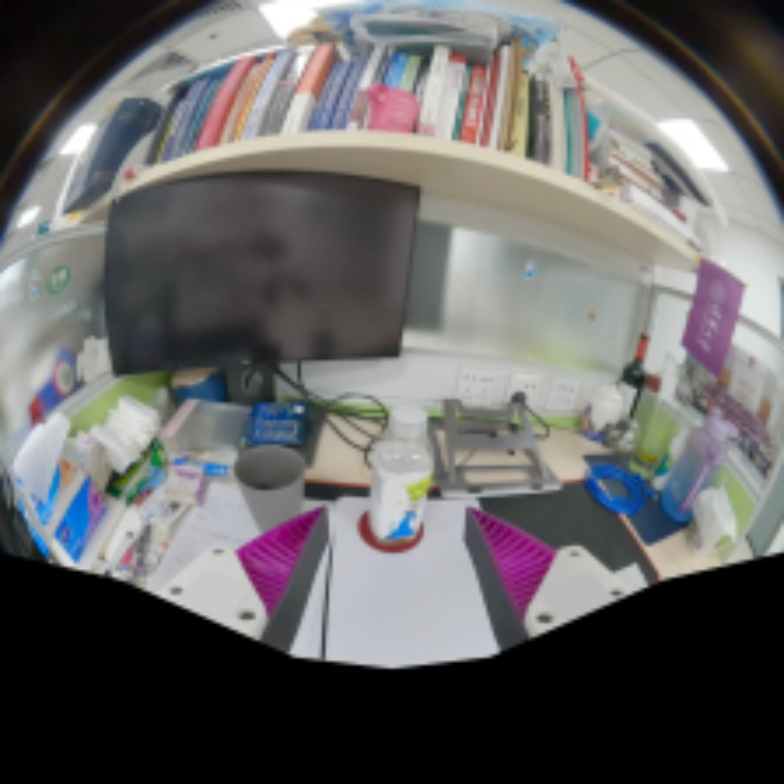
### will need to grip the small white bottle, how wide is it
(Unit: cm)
6.3 cm

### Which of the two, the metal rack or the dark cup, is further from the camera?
the metal rack

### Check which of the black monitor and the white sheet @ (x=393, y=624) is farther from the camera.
the black monitor

